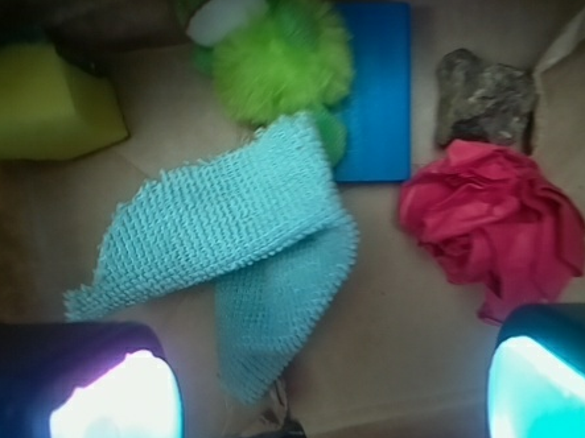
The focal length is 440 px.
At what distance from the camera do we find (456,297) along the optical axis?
15.1 centimetres

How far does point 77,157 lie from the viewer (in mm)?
150

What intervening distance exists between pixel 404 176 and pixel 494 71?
0.038 metres

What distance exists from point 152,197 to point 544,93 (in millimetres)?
124

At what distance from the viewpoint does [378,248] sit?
0.151 meters

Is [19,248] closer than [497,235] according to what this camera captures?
No

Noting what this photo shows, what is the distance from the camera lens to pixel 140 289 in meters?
0.100

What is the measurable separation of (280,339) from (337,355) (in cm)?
5.0

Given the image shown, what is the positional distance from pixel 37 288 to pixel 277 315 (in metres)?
0.096

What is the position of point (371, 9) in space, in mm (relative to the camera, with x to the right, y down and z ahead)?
(24, -63, 127)

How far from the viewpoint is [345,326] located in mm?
154

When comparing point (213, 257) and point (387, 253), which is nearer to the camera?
point (213, 257)

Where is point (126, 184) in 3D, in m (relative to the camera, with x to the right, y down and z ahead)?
(-0.058, -0.012, 0.153)

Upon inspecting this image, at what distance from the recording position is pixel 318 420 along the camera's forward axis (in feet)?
0.515

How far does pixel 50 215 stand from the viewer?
0.154 metres

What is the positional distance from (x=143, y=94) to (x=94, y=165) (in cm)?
3.0

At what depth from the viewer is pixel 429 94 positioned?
5.19 inches

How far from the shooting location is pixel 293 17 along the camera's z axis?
0.111m

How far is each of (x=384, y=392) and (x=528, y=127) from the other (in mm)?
101

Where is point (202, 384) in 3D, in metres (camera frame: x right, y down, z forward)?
(-0.032, 0.059, 0.158)

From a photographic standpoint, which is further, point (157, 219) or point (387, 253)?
point (387, 253)
